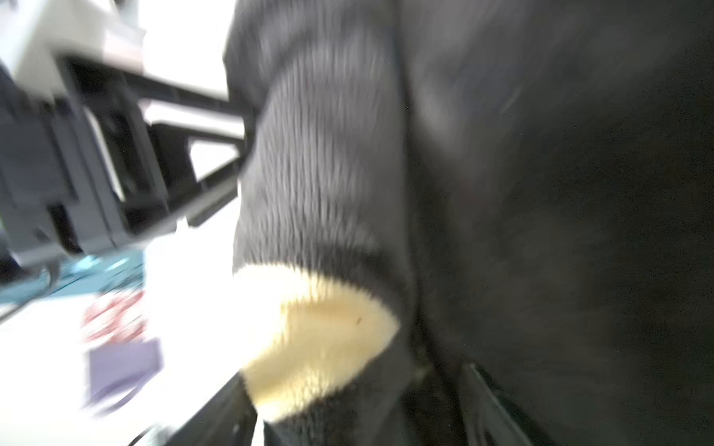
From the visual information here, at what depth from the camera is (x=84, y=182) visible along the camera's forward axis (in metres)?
0.090

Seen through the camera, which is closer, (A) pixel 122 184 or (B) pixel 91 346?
(A) pixel 122 184

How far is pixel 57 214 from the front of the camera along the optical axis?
0.324ft

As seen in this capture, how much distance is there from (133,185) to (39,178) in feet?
0.080

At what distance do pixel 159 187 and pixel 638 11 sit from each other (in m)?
0.157

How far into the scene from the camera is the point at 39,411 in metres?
0.532

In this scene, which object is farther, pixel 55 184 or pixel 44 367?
pixel 44 367

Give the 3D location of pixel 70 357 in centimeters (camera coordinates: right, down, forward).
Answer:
(-60.1, 26.4, 55.8)

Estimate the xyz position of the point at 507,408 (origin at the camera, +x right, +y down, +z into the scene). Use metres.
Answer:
(0.041, 0.047, 0.072)

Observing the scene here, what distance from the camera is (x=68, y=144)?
8.4 centimetres

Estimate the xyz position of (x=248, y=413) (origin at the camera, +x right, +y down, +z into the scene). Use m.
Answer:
(-0.037, 0.060, 0.091)

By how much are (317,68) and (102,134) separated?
0.238ft

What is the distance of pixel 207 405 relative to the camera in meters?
0.072

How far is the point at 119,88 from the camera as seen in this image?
0.276ft

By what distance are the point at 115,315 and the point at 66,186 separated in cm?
71.2

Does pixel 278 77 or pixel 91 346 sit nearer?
pixel 278 77

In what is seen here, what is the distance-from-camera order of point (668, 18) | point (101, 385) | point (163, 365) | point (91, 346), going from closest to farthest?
point (668, 18) < point (101, 385) < point (163, 365) < point (91, 346)

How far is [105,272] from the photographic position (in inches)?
23.15

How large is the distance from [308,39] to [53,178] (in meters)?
0.095

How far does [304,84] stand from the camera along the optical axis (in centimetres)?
9.7

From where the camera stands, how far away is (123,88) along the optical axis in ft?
0.278

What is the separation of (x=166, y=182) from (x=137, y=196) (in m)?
0.012

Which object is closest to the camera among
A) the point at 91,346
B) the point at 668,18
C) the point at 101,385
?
the point at 668,18
